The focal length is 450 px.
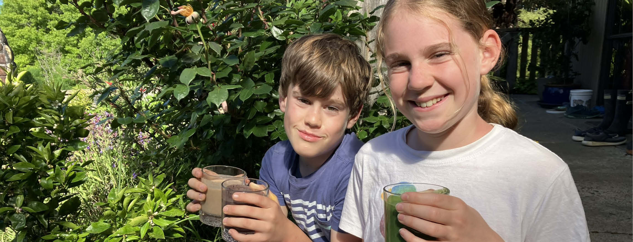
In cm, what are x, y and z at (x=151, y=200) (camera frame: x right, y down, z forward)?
(-75, 36, 205)

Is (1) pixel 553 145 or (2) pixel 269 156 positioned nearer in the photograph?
(2) pixel 269 156

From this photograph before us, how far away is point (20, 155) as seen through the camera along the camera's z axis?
207 centimetres

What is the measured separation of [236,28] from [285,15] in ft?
1.01

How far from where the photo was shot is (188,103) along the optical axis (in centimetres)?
255

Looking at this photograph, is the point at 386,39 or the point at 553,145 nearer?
the point at 386,39

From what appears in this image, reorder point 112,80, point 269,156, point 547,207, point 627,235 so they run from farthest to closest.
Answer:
point 627,235
point 112,80
point 269,156
point 547,207

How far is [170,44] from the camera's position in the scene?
81.7 inches

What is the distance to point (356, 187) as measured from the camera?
1544mm

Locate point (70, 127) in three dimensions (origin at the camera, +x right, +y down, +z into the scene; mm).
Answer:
(-1192, 29, 2180)

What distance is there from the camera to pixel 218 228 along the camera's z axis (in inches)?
99.9

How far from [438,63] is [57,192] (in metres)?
1.83

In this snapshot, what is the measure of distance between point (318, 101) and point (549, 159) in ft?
2.75

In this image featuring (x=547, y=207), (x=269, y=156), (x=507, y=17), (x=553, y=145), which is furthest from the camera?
(x=507, y=17)

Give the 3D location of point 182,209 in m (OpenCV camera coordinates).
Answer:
(-0.67, 0.44, 2.25)

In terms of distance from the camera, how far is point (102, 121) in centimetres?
230

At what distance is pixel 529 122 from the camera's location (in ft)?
26.0

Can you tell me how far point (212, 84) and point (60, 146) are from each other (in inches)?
33.5

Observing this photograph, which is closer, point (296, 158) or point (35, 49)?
point (296, 158)

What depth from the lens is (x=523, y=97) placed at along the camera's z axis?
39.8 ft

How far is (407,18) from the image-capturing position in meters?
1.24

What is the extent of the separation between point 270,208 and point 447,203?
25.8 inches

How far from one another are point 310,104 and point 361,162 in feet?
1.10
